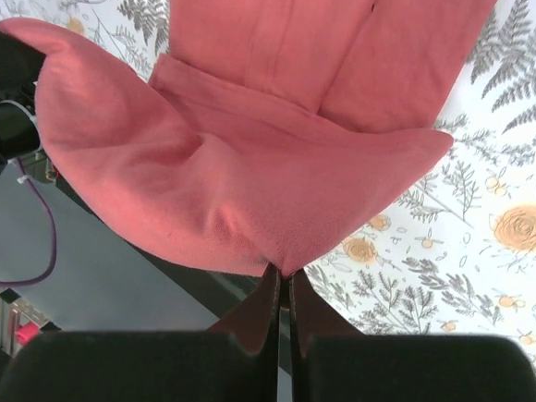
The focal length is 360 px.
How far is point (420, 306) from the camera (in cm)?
36.7
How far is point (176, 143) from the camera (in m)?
0.212
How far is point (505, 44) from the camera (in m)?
0.238
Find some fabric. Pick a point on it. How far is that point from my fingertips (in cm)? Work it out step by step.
Where the fingertips would meet: at (286, 267), depth: about 14.9 cm
Fabric: at (228, 121), depth: about 30.7 cm
Forward = object depth - fingertip depth = 30.7 - 14.9 = 15.8 cm
Right of the fingertips: about -5.0 cm
Down from the fingertips: about -10.3 cm
Distance = sqrt(forward^2 + right^2 + down^2) = sqrt(15.8^2 + (-5.0)^2 + (-10.3)^2) = 19.5 cm
